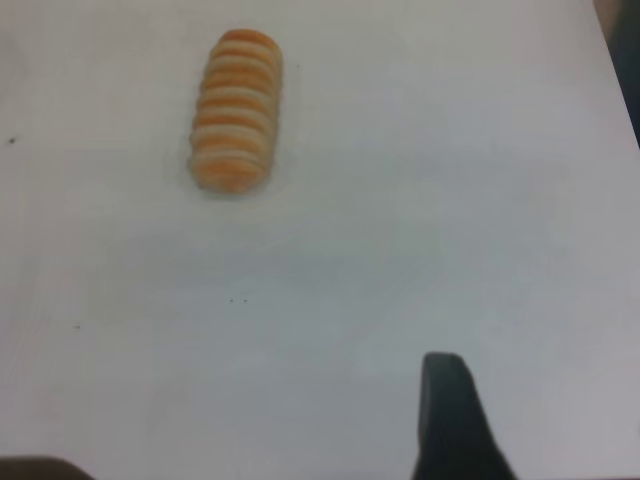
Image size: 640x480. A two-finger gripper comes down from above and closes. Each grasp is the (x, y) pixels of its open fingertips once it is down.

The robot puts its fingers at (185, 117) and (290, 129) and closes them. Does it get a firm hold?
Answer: Yes

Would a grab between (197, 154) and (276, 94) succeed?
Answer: No

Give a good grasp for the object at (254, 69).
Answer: [[186, 113], [291, 119]]

